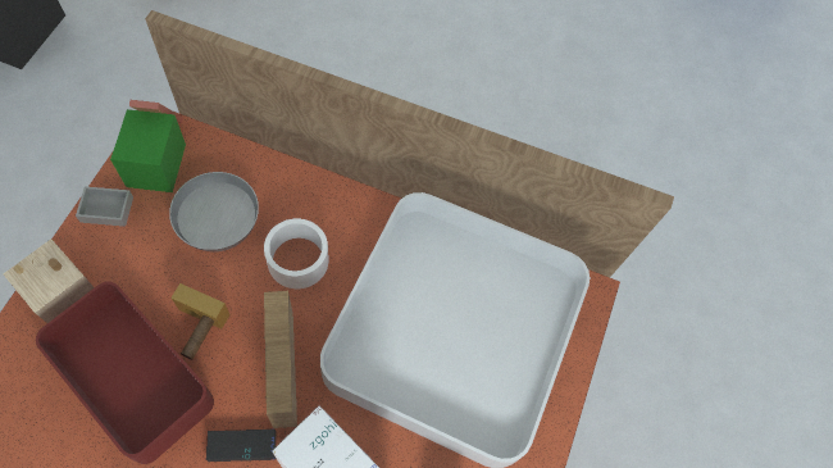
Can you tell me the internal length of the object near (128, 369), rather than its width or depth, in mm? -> 219 mm
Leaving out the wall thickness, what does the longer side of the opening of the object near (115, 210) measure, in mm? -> 64 mm
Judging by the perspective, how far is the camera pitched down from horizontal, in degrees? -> 63 deg
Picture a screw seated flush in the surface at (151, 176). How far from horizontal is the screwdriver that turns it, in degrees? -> 0 deg
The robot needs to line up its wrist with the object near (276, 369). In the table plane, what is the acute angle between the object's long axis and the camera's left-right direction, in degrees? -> 84 deg
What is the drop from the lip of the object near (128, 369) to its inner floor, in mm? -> 54 mm
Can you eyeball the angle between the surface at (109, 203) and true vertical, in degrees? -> 88 deg
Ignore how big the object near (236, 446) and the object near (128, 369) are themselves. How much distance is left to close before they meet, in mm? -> 23 mm
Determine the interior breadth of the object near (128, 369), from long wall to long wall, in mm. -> 121 mm
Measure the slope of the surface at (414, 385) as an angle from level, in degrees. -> 0 deg
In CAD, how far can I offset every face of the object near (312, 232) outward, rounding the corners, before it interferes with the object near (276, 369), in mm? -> 40 mm
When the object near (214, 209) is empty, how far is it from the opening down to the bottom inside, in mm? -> 20 mm
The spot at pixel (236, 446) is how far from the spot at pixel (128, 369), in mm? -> 193 mm
